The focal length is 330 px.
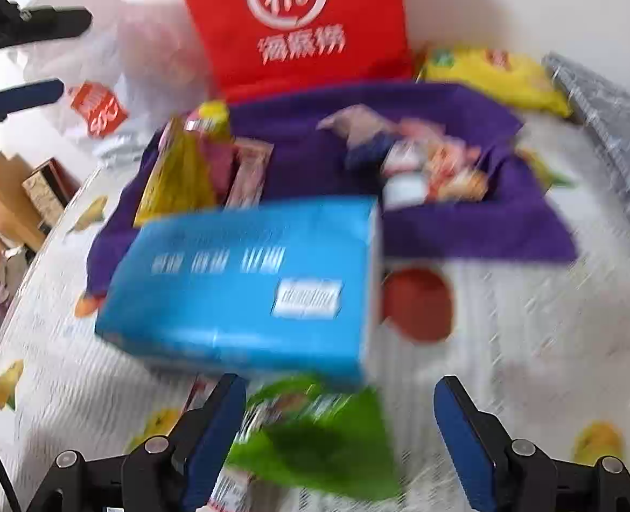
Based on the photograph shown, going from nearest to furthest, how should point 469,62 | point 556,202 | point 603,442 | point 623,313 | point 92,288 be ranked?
point 603,442, point 623,313, point 556,202, point 92,288, point 469,62

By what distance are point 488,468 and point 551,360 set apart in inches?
4.94

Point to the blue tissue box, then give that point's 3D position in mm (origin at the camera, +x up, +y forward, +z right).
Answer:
[247, 283], at (-12, 145, -30)

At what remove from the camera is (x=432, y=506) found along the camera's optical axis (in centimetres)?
11.2

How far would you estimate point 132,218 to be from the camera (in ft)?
0.882

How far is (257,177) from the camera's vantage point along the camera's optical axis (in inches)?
10.69

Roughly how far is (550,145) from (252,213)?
0.283m

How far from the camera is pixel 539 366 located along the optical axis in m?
0.140

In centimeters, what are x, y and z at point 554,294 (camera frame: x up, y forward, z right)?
(-2.0, 16.3, 14.6)

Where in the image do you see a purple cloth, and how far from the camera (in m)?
(468, 230), 0.179 m

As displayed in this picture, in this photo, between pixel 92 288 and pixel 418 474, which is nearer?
pixel 418 474

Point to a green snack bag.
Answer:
(322, 445)

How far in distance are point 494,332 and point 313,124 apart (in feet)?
0.882

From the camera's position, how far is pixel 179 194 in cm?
22.7

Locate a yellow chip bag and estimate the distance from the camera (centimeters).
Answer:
(489,74), 29.4 centimeters

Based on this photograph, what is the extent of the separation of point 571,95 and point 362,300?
1.060 ft

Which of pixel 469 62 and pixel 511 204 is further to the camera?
pixel 469 62

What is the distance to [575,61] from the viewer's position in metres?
0.304

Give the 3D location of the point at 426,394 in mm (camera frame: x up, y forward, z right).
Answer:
(-70, 150, 56)

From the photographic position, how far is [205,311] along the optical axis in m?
0.143

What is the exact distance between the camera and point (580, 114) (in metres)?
0.228
